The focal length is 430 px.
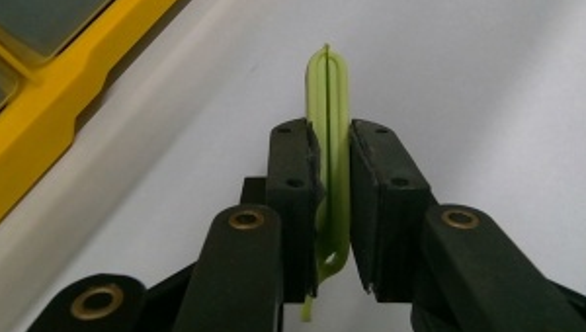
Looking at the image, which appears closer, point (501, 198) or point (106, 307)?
point (106, 307)

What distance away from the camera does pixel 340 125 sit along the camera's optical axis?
9.8cm

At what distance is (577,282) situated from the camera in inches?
5.13

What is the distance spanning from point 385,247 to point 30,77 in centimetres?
15.4

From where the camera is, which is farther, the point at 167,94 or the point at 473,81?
the point at 167,94

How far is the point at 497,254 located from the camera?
0.063 meters

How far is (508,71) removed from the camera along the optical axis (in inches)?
6.44

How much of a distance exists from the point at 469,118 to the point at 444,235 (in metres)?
0.104

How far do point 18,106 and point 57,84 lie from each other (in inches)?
0.65

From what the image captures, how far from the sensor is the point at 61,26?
0.554 ft

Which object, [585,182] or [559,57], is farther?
[559,57]

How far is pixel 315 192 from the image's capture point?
0.278 feet

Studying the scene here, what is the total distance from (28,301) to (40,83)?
83 millimetres

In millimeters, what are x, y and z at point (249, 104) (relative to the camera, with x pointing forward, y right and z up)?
(177, -18, 26)

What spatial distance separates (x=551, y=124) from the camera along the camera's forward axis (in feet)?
0.500

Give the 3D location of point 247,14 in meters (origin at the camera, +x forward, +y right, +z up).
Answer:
(0.198, -0.021, 0.071)

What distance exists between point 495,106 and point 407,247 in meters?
0.105

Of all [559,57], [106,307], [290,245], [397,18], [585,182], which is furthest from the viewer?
[397,18]

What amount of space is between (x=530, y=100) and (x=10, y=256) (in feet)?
0.681

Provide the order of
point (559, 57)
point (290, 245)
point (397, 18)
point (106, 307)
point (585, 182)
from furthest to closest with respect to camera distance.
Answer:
1. point (397, 18)
2. point (559, 57)
3. point (585, 182)
4. point (290, 245)
5. point (106, 307)

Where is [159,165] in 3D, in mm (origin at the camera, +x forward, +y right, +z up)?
(172, -54, 0)

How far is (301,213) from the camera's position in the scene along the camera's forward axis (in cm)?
7.9

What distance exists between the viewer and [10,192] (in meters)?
0.170
